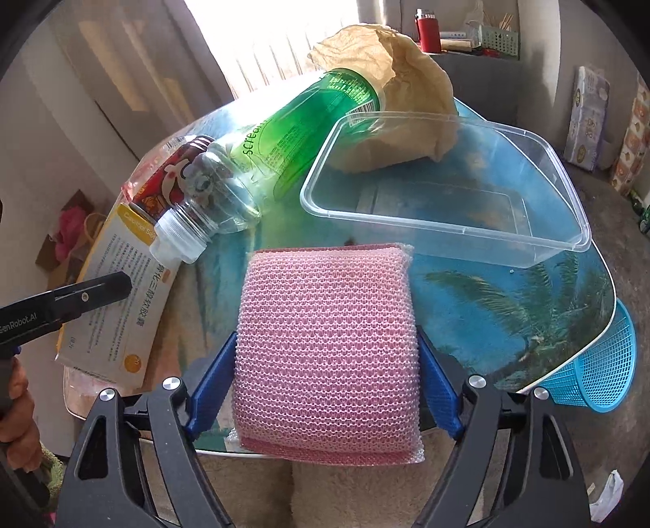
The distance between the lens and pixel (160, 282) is 17 cm.
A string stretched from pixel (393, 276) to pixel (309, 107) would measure 17 cm.
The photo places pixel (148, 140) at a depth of 96 cm.
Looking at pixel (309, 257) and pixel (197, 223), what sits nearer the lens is pixel (309, 257).
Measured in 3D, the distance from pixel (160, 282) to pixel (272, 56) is 213 cm.
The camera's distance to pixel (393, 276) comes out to 10 cm.
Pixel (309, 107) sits 19 cm from the camera.
